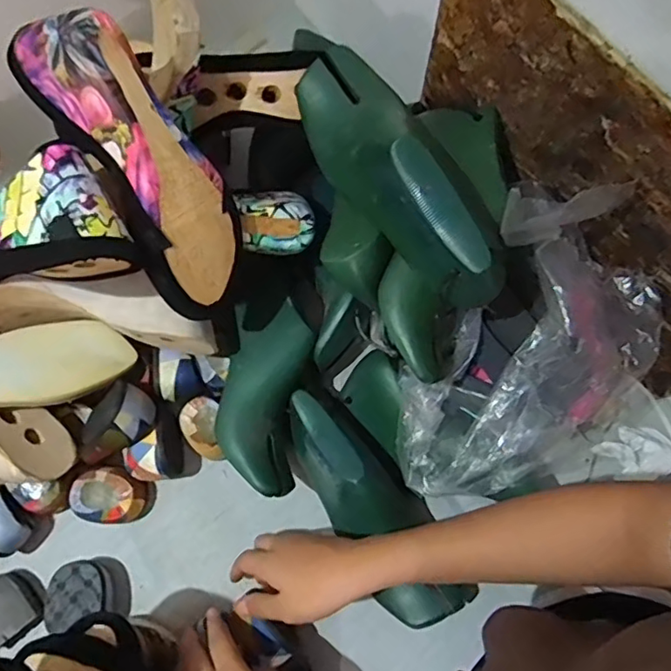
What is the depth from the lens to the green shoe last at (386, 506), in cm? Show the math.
Edges: (301, 389), (442, 620)
True size across the view ≈ 23.7 cm
Size in pixels = √((442 - 301)² + (620 - 389)²) = 271 px
Focal length ≈ 560 px
Depth = focal length · true size / size in pixels = 560 · 23.7 / 271 = 49.0 cm
